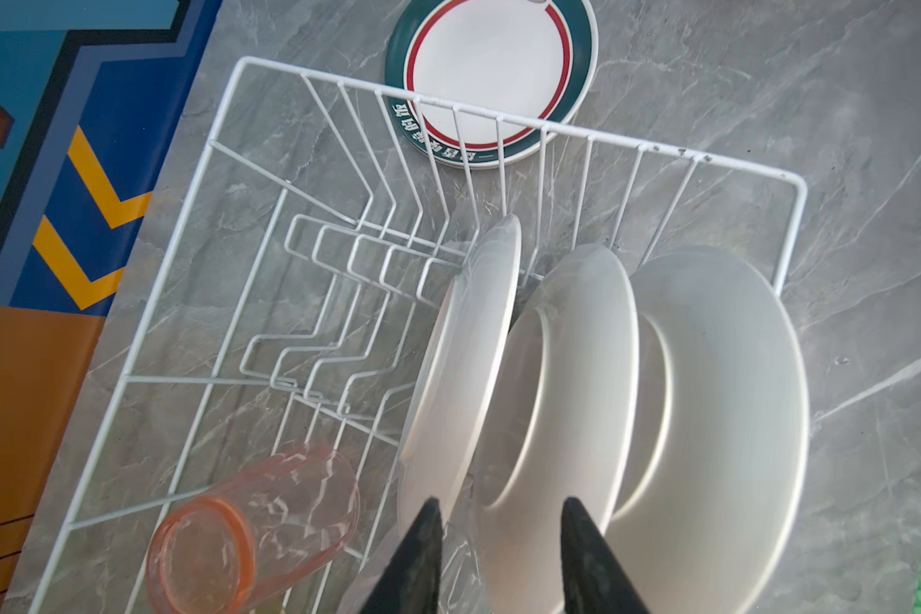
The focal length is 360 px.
- If the gripper moved left, as seen from its wrist camera, would that carry it toward the pink tumbler?
= yes
- Should a person facing the camera turn right to look at the pink tumbler?
= yes
